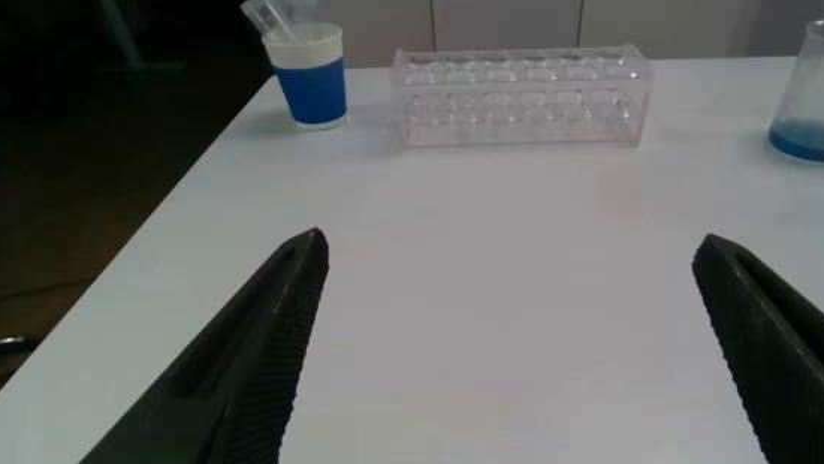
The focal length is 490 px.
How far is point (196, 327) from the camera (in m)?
0.306
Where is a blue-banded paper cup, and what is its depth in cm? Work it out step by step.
Position in the image: (305, 59)
Edges: (278, 78), (343, 74)
Size in the image = √((343 − 278)² + (78 − 74)²) = 65 px
True size ≈ 6.4 cm
Depth = focal length × true size ÷ size in the image = 490 × 6.4 ÷ 65 = 48.2 cm
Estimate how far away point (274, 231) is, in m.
0.382
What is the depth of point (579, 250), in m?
0.351
